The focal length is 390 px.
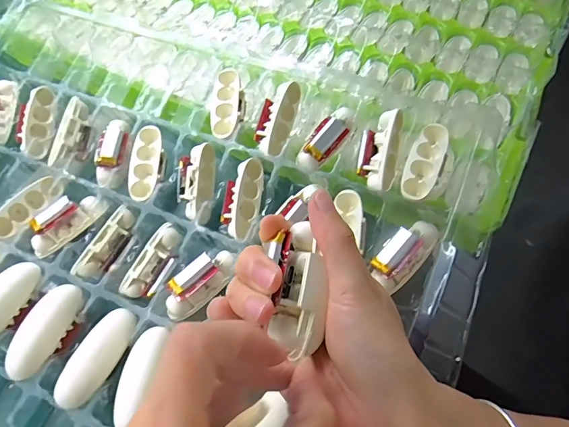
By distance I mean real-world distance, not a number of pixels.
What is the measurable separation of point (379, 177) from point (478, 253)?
0.086 metres

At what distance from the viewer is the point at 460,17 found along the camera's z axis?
0.427 m

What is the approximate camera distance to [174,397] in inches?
4.61

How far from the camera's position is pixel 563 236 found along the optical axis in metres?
1.115

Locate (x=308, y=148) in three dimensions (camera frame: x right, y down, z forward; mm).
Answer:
(19, -49, 297)

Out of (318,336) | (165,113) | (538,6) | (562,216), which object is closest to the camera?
(318,336)

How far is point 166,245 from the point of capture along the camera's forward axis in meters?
0.302

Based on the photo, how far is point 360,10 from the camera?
1.445 feet

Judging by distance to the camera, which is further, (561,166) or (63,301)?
(561,166)

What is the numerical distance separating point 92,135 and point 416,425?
0.342 metres

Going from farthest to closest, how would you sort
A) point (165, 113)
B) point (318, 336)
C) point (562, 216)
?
point (562, 216)
point (165, 113)
point (318, 336)

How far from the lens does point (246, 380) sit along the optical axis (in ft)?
0.440

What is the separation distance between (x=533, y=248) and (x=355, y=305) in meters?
1.165

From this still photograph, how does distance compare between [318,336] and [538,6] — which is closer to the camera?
[318,336]

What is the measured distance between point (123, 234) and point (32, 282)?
72mm

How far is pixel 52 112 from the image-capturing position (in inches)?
14.58

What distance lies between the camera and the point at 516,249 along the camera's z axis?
109.5cm

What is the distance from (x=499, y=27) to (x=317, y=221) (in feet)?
1.268

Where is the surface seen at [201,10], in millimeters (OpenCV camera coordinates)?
(-97, -239, 463)

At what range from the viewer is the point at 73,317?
29.2cm

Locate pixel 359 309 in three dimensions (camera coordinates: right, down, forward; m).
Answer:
(0.032, 0.041, 0.167)

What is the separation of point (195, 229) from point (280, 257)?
0.139 m

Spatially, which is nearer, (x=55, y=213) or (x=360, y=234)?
(x=360, y=234)
